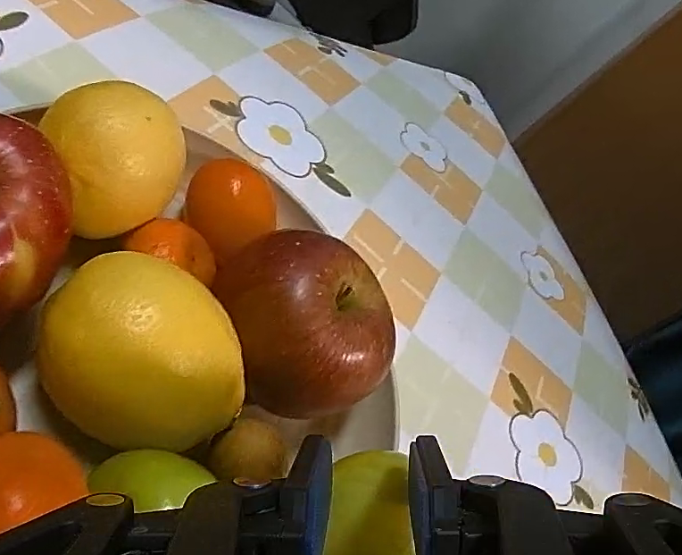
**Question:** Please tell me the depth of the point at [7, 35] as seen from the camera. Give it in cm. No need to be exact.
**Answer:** Approximately 27 cm

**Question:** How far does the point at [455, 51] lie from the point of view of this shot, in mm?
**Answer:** Approximately 1314 mm

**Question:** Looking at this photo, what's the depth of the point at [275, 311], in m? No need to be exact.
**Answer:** Approximately 0.21 m

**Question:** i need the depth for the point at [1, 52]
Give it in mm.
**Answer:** Approximately 261 mm

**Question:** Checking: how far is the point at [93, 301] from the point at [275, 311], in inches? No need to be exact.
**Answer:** Approximately 2 in

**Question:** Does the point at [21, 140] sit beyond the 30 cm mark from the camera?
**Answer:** Nope

